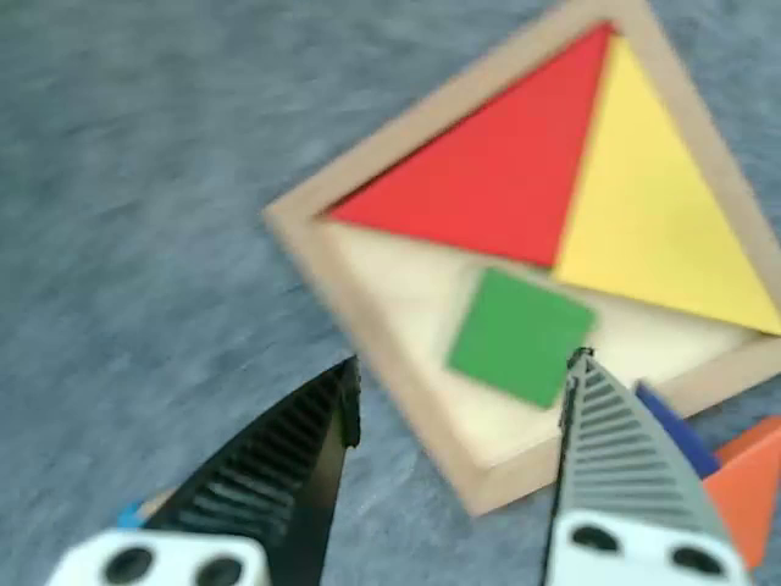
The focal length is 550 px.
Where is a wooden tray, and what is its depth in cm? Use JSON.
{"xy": [304, 232], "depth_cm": 16.6}
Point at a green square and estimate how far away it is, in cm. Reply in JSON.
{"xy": [520, 337], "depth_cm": 16.5}
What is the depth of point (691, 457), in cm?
16.7
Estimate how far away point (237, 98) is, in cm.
16.6
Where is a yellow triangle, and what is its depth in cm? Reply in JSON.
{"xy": [648, 220], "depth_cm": 15.4}
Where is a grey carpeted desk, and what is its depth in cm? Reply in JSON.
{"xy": [122, 183], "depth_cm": 17.6}
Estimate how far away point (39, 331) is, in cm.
19.2
